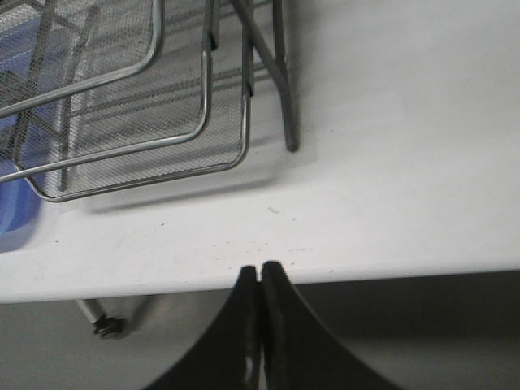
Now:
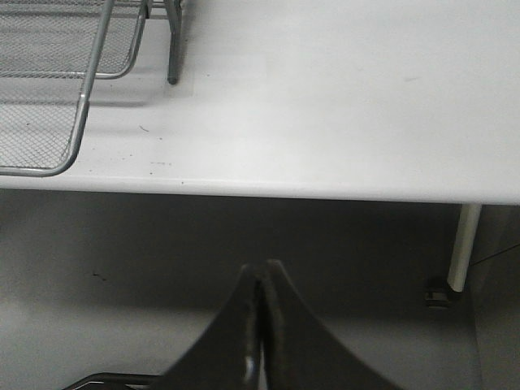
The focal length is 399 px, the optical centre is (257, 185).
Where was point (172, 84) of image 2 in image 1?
[293, 152]
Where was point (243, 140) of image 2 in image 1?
[392, 204]
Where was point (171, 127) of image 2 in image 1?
[303, 203]
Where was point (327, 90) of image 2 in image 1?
[493, 116]
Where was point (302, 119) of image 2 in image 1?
[467, 163]
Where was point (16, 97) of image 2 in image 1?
[147, 198]
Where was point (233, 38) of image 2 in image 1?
[352, 79]
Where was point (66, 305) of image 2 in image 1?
hidden
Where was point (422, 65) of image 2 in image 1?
out of view
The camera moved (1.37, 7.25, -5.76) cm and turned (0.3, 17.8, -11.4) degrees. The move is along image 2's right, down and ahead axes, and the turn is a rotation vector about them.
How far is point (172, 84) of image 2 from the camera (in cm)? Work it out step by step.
Same point in image 1: (293, 152)
Lens distortion: small
Corrected for the turn = (293, 152) rotated by (-0.3, -17.8, 11.4) degrees = (174, 149)
Shift in y = 149 - 84 = 65 px
Pixels from centre = 149 - 185 = -36 px
Depth = (focal length * move down - pixels from centre * move ahead) / shift = (399 * 7.25 - (-36) * (-5.76)) / 65 = (2892.75 - 207.36) / 65 = 2685.39 / 65 = 41.3 cm
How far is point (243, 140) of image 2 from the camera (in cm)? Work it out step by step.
Same point in image 1: (392, 204)
Lens distortion: small
Corrected for the turn = (392, 204) rotated by (-0.3, -17.8, 11.4) degrees = (258, 218)
Shift in y = 218 - 140 = 78 px
Pixels from centre = 218 - 185 = 33 px
Depth = (focal length * move down - pixels from centre * move ahead) / shift = (399 * 7.25 - 33 * (-5.76)) / 78 = (2892.75 - (-190.08)) / 78 = 3082.83 / 78 = 39.5 cm
